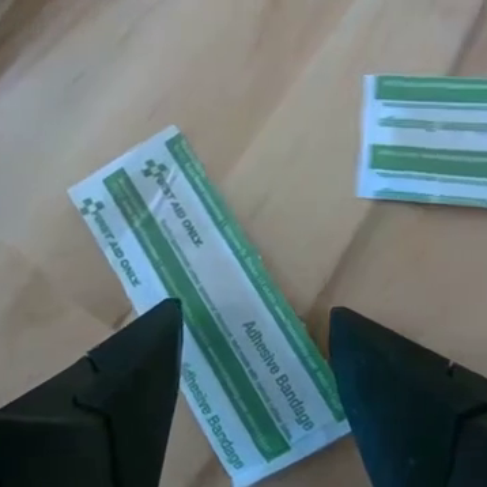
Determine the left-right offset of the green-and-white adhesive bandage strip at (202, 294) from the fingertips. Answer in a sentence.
Measured sideways from the fingers, the position of the green-and-white adhesive bandage strip at (202, 294) is 1.3 centimeters to the left.
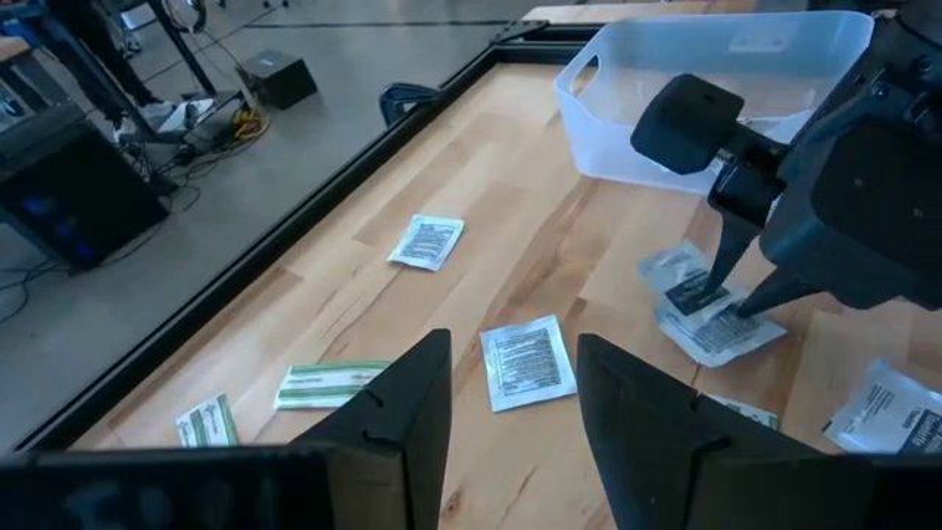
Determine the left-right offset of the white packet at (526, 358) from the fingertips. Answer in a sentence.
Measured sideways from the fingers, the position of the white packet at (526, 358) is 2.1 centimeters to the right.
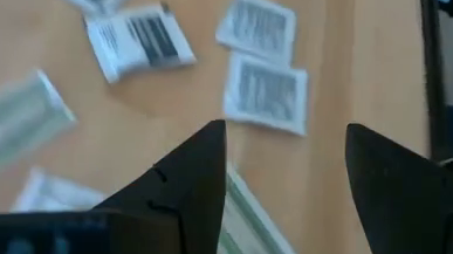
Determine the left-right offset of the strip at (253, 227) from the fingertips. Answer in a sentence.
Measured sideways from the fingers, the position of the strip at (253, 227) is 1.2 centimeters to the left.
